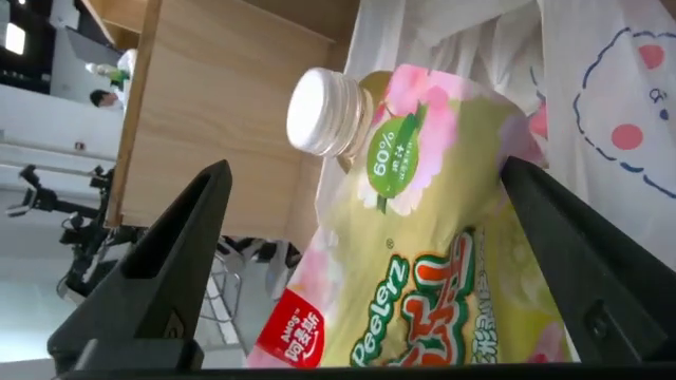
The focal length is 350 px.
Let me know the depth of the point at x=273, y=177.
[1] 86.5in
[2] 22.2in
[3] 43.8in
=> 2
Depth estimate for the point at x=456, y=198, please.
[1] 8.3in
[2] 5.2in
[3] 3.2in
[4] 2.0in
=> 2
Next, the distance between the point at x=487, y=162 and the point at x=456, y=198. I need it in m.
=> 0.018m
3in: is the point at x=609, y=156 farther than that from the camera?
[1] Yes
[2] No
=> 1
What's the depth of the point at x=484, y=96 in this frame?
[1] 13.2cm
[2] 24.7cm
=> 1
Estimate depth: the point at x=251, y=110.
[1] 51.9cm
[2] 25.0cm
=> 1
